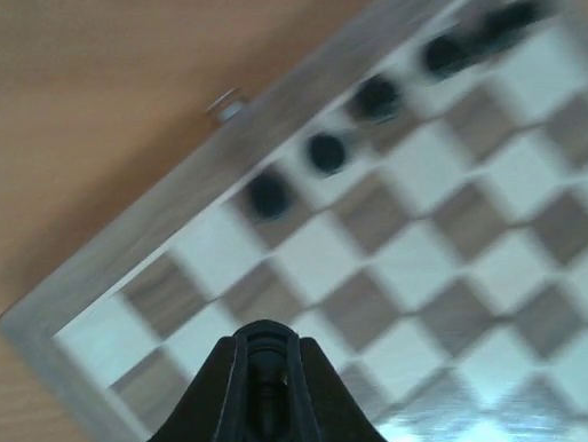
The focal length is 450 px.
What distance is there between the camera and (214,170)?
0.624 ft

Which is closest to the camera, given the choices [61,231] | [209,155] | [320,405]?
[320,405]

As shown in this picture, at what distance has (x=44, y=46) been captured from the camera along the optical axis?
0.204 metres

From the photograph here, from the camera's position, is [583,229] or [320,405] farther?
[583,229]

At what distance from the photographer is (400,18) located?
7.52 inches

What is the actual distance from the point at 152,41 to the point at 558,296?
220 mm

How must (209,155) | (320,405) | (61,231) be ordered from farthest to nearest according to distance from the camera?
(61,231) → (209,155) → (320,405)

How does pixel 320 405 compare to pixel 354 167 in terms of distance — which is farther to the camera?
pixel 354 167

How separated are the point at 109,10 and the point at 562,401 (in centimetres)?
27.6

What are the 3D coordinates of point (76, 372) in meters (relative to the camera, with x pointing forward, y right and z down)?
(0.193, -0.096, 0.067)

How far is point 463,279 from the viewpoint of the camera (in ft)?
0.661

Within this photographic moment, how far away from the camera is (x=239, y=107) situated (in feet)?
0.658

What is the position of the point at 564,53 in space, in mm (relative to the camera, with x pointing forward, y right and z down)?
(197, 117, -73)

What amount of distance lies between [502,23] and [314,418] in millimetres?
180

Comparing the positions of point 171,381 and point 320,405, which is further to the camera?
point 171,381

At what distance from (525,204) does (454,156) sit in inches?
1.49

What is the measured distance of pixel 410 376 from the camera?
203 mm

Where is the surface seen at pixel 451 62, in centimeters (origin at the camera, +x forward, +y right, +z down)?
(17.7, 6.2, -6.2)

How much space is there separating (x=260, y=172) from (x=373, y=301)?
0.075 m

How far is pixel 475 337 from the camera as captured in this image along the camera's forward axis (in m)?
0.204

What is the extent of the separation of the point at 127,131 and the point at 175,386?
120 mm

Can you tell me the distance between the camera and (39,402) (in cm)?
21.7

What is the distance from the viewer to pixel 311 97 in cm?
19.1
